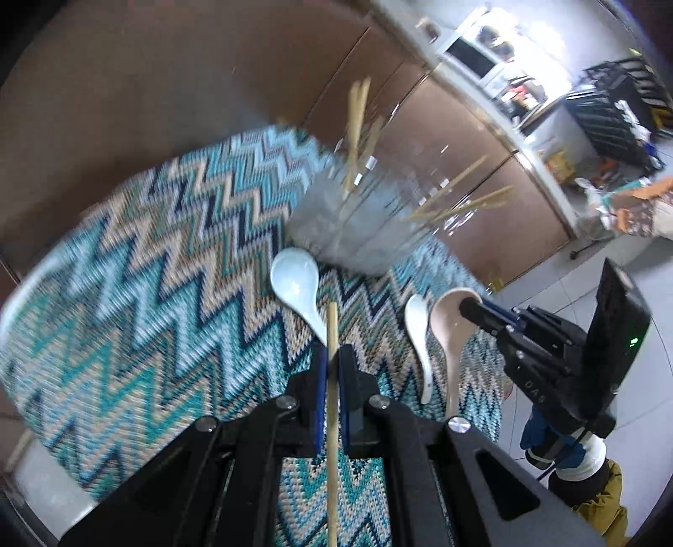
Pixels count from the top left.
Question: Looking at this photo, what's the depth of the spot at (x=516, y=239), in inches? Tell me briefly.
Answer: From the lens, the spot at (x=516, y=239) is about 34.7 inches away.

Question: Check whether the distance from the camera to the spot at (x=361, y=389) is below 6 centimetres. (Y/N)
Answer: N

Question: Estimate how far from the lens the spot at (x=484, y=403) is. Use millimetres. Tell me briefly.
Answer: The z-distance from the camera to the spot at (x=484, y=403) is 313 millimetres.

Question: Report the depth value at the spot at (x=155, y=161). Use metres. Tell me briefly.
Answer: The distance between the lens and the spot at (x=155, y=161) is 0.236 metres.

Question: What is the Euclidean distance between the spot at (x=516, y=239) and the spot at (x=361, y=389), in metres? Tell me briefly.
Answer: The 3D distance between the spot at (x=516, y=239) and the spot at (x=361, y=389) comes to 1.128 metres.

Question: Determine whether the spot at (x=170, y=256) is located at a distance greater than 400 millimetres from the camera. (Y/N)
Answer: N

